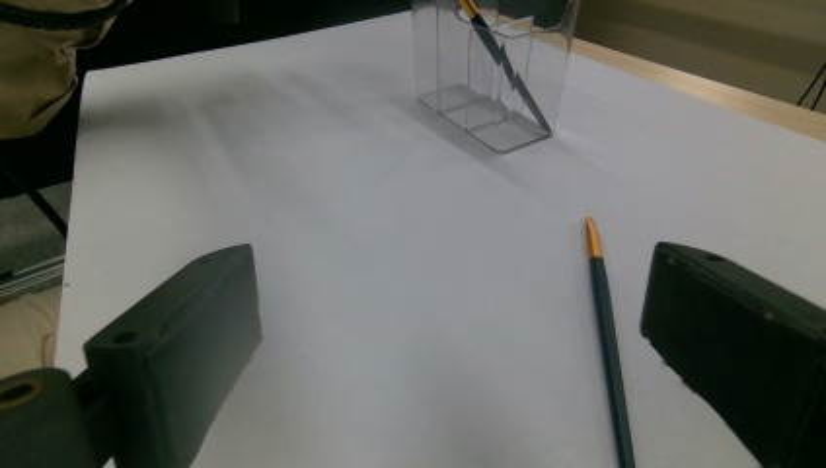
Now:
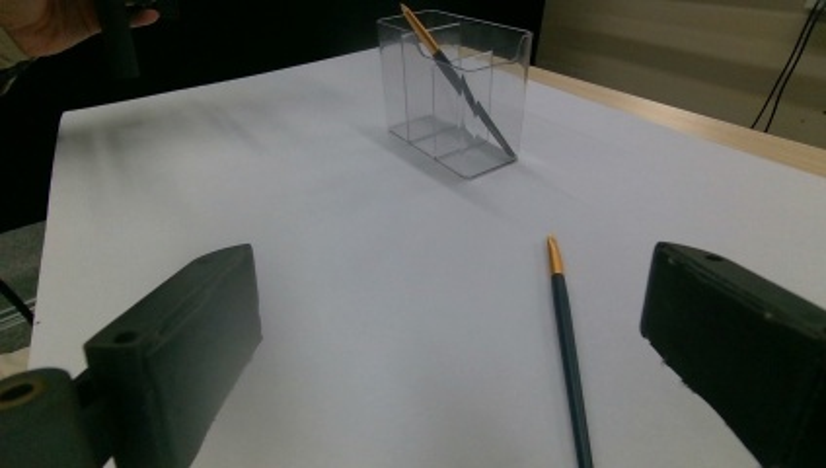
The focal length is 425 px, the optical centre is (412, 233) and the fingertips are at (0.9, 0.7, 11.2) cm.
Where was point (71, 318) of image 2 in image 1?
[89, 307]
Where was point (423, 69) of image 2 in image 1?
[459, 34]
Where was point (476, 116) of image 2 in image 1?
[514, 87]
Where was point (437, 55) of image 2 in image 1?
[475, 20]
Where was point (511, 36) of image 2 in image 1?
[554, 1]
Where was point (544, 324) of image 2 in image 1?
[582, 311]
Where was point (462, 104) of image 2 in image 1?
[499, 74]
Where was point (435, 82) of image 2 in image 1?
[470, 50]
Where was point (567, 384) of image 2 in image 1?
[607, 376]
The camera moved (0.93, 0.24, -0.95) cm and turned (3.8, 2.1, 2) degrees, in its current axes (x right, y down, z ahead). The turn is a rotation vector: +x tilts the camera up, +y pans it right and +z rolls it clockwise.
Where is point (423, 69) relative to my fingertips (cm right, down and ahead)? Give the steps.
In image 1: (459, 34)
Lens distortion: small
Corrected for the turn = (459, 34) rotated by (-3.8, -2.1, -2) degrees = (436, 67)
Parallax in x = 436 - 423 = 13 px
Pixels from centre = 436 - 412 = 24 px
Depth = (focal length * move right - pixels from centre * move ahead) / parallax = (425 * 0.93 - 24 * (-0.95)) / 13 = (395.25 - (-22.8)) / 13 = 418.05 / 13 = 32.2 cm
Right of the camera = (x - centre x) * depth / focal length = (423 - 412) * 32.2 / 425 = 0.8 cm
Down from the camera = (y - centre y) * depth / focal length = (69 - 233) * 32.2 / 425 = -12.4 cm
From the fingertips = (right, down, depth) - fingertips = (0.8, -12.4, 32.2) - (0.9, 0.7, 11.2) = (-0.1, -13.1, 21.0) cm
Between the fingers? no
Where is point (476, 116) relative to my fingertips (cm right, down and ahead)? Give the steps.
In image 1: (514, 87)
Lens distortion: small, but the point shifts too little to triangulate reliably
Depth ≈ 30.8 cm
Right of the camera = (x - centre x) * depth / focal length = (476 - 412) * 30.8 / 425 = 4.6 cm
Down from the camera = (y - centre y) * depth / focal length = (116 - 233) * 30.8 / 425 = -8.5 cm
From the fingertips = (right, down, depth) - fingertips = (4.6, -8.5, 30.8) - (0.9, 0.7, 11.2) = (3.7, -9.2, 19.6) cm
Between the fingers? no
